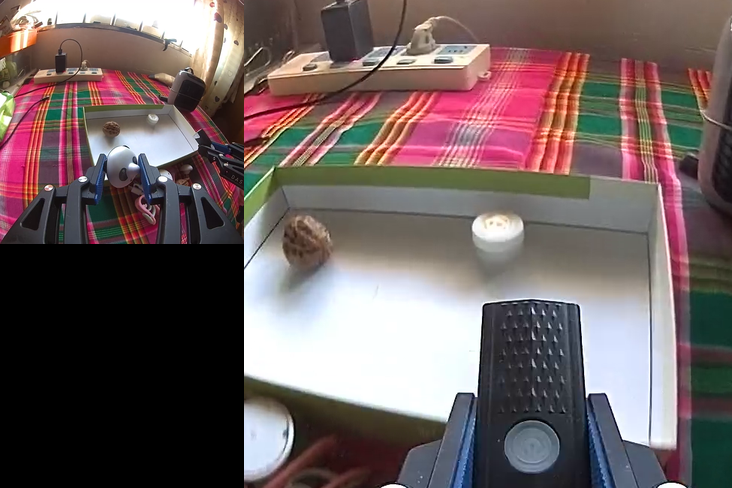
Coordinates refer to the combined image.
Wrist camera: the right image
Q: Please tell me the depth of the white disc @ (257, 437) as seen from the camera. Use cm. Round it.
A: 15 centimetres
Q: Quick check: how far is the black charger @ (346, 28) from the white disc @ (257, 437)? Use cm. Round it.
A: 42 centimetres
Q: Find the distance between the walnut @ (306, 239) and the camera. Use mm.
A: 226 millimetres
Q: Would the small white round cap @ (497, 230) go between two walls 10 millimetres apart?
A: no
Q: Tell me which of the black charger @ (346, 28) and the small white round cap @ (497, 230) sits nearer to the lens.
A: the small white round cap
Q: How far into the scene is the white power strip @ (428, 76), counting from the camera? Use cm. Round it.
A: 40 centimetres
